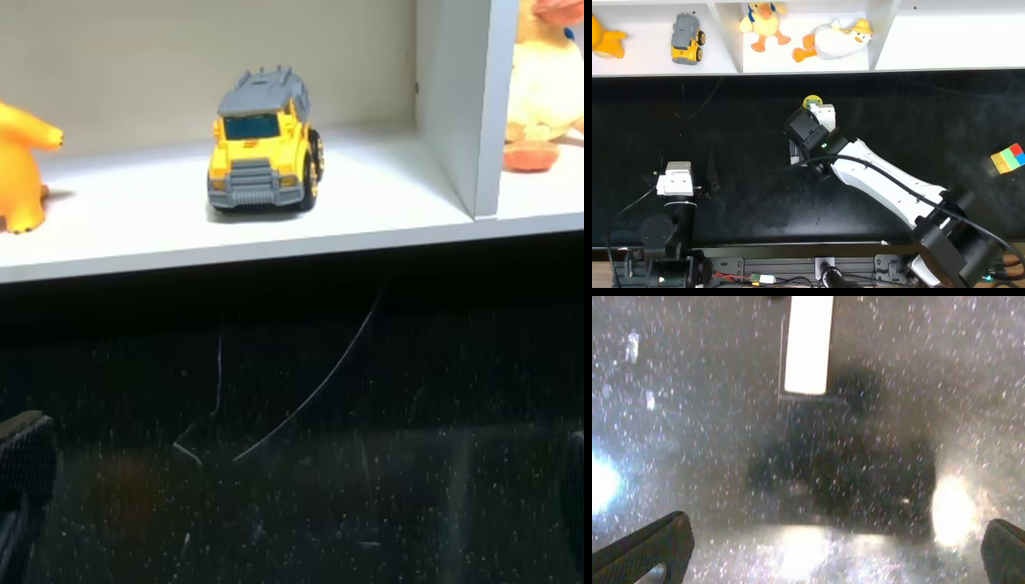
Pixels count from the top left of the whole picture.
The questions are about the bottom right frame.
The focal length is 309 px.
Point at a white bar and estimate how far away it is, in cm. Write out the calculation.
Pixel: (806, 331)
Endpoints: (789, 321), (831, 325)
Span in pixels = sqrt((831 - 789)^2 + (325 - 321)^2) = 42 px
True span: about 1.4 cm
Depth = focal length * true span / span in pixels = 309 * 1.4 / 42 = 10.3 cm
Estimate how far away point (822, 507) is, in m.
0.130
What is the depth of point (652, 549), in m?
0.075
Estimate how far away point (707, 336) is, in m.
0.124
